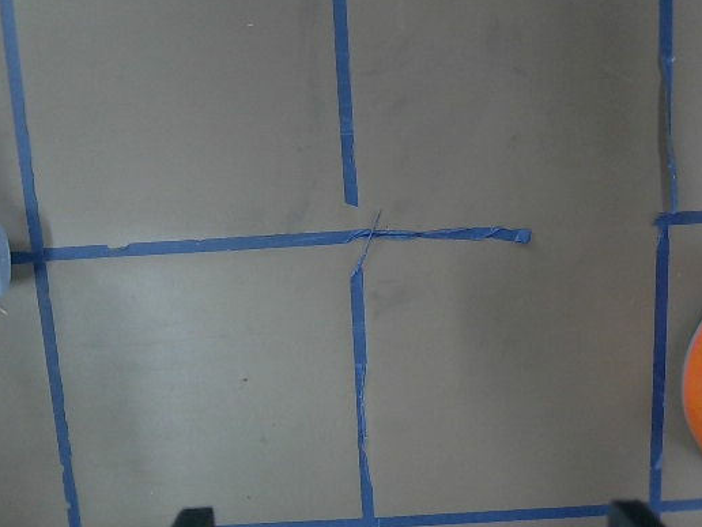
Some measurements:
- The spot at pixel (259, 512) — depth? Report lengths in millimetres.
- Approximately 516 mm
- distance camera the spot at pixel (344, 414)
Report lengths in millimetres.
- Approximately 505 mm
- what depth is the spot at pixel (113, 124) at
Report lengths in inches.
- Approximately 18.9 in
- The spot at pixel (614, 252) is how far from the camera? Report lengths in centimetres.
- Approximately 48.6 cm
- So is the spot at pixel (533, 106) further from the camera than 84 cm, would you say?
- No
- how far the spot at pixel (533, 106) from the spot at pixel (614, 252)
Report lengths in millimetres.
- Approximately 128 mm
